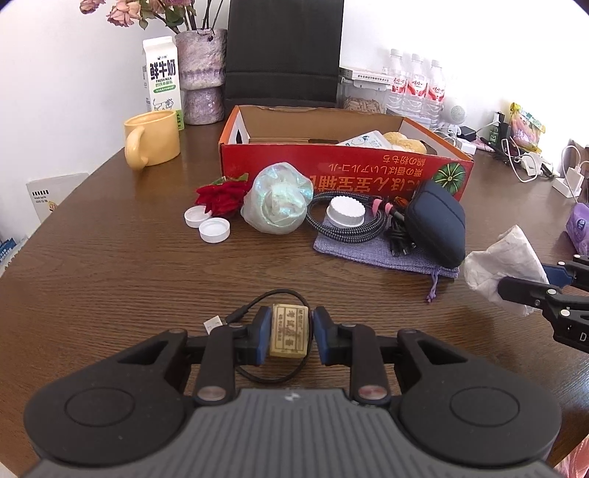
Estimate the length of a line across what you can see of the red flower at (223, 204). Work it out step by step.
True size ≈ 3.3 cm
Endpoints: (223, 182), (223, 216)
Size in the image = 216 - 182 = 34 px
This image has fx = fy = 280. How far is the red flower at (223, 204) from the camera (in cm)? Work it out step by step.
Distance = focal length × true size / size in the image = 280 × 3.3 / 34 = 27.2 cm
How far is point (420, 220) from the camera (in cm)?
21.7
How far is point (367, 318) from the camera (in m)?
0.20
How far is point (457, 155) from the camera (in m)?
0.34
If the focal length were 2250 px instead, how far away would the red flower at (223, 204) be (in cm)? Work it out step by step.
Distance = focal length × true size / size in the image = 2250 × 3.3 / 34 = 218.4 cm
